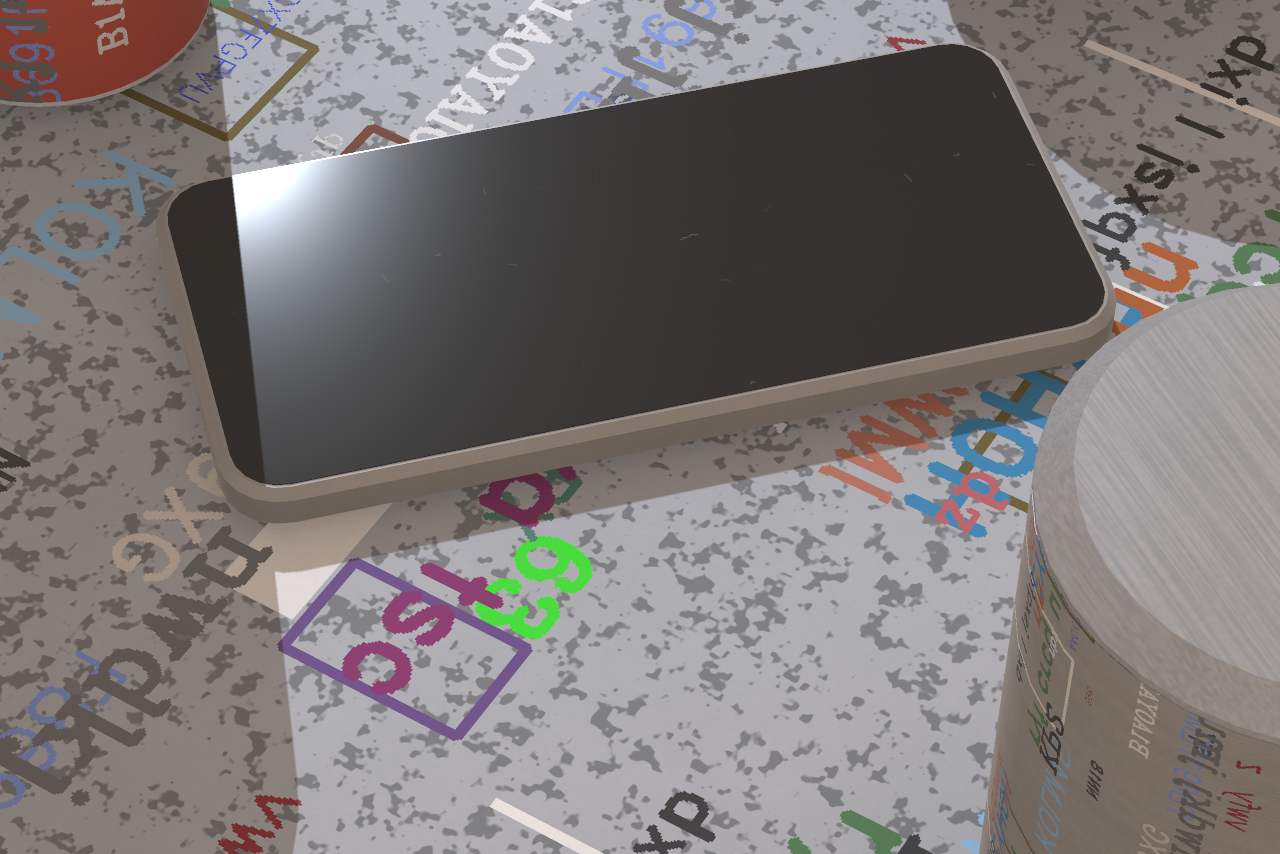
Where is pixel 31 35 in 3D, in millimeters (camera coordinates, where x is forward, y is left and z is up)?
(590, 97, 63)

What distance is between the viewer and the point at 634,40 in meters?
0.620

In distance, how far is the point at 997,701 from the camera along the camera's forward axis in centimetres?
53.1

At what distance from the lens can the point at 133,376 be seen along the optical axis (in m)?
0.570

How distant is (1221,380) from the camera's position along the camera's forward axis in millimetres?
408

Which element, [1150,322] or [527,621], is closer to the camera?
[1150,322]

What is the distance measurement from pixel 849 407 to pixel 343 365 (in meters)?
0.077

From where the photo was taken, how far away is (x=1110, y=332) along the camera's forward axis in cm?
57.4

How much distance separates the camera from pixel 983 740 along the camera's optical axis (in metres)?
0.526

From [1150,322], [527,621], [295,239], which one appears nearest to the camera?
[1150,322]

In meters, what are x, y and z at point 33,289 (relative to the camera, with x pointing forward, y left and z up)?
(0.581, 0.096, 0.022)

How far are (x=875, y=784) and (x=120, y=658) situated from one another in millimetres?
111

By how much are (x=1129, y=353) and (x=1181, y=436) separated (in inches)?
0.51

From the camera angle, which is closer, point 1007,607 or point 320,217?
point 1007,607

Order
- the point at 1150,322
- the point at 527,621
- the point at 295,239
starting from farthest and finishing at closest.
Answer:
the point at 295,239
the point at 527,621
the point at 1150,322

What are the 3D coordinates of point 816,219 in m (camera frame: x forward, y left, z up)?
(0.582, -0.028, 0.033)

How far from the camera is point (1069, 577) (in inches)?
15.51

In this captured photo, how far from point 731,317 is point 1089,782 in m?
0.174

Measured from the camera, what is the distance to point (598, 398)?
55.7cm

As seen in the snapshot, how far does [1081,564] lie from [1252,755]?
0.089 feet

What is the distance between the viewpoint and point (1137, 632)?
38.7 centimetres

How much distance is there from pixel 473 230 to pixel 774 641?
0.088m
